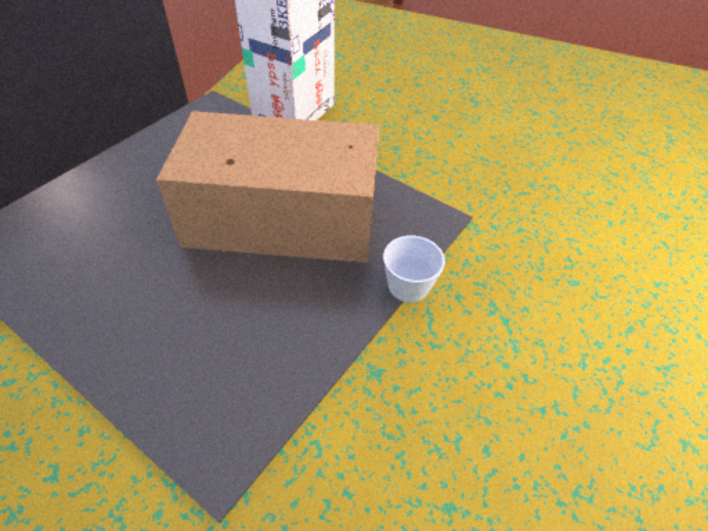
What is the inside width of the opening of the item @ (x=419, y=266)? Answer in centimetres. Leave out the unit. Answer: 5
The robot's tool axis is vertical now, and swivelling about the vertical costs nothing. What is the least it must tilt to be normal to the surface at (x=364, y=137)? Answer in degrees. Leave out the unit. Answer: 0
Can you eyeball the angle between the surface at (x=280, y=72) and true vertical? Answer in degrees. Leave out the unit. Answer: 0
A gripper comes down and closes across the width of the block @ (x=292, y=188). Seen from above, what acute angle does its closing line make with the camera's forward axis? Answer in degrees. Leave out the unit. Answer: 5
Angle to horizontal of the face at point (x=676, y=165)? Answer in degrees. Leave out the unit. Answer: 0
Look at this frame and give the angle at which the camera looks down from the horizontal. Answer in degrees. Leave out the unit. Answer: 50
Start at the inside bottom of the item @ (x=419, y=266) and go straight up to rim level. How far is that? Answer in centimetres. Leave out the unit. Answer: 3
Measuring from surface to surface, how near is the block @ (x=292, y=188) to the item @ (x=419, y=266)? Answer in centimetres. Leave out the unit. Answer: 2
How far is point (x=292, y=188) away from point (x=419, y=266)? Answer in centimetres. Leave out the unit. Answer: 13
